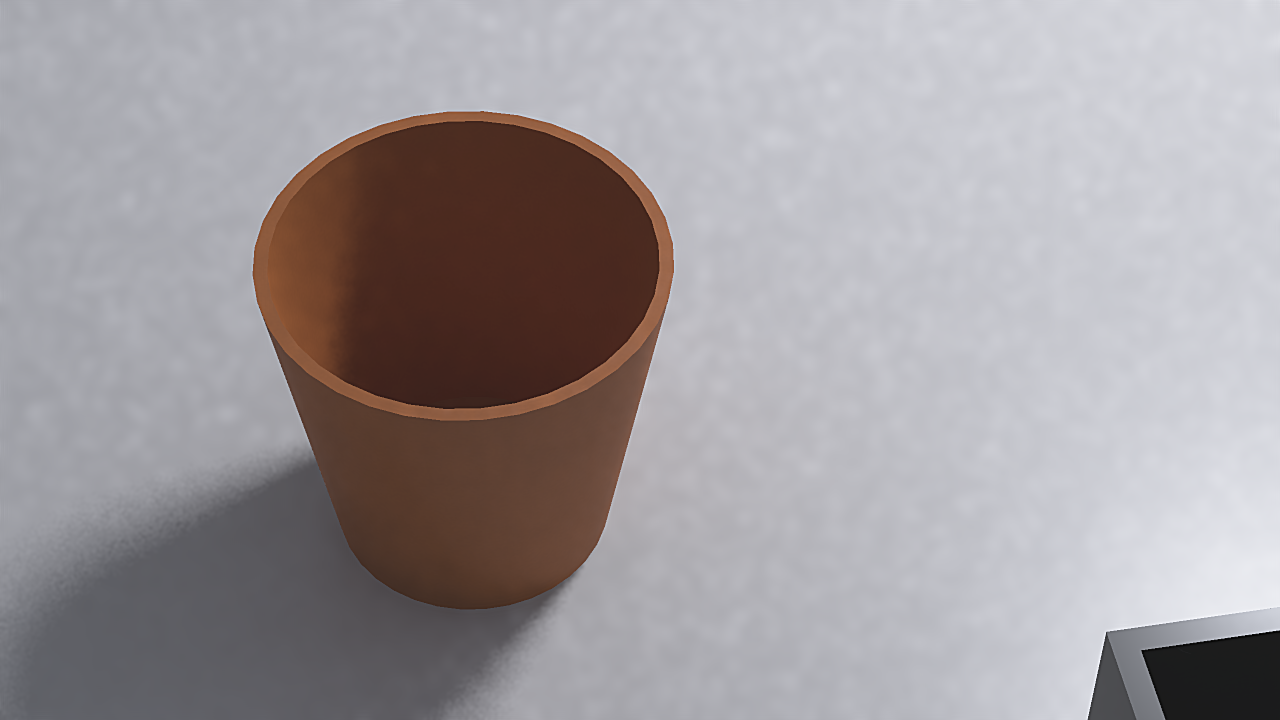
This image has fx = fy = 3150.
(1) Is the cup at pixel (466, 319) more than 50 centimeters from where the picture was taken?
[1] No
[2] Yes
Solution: 2
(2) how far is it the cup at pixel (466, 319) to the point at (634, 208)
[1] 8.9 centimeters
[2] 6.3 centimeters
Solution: 2
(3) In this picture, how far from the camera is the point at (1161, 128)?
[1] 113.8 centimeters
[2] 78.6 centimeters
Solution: 2
